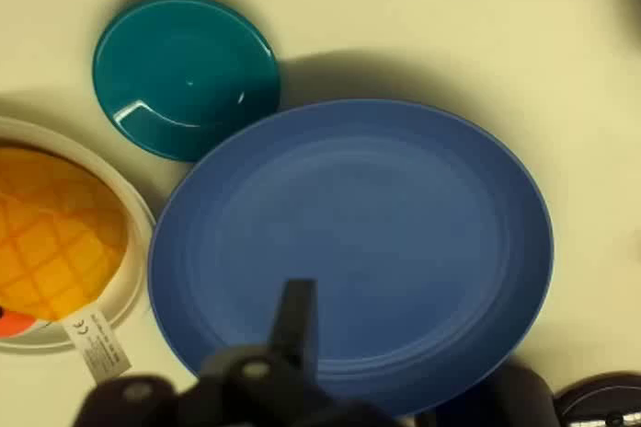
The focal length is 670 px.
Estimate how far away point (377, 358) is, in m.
0.497
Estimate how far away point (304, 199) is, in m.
0.418
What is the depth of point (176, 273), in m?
0.413
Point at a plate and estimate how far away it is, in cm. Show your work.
Location: (364, 195)
Edge pixels: (165, 207), (545, 290)
Size in pixels = √((545 - 165)² + (290 - 207)²) = 389 px
True size ≈ 24.4 cm
Distance from the camera = focal length × true size / size in pixels = 670 × 24.4 / 389 = 42.0 cm
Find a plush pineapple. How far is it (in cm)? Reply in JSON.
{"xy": [25, 216], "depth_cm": 33.1}
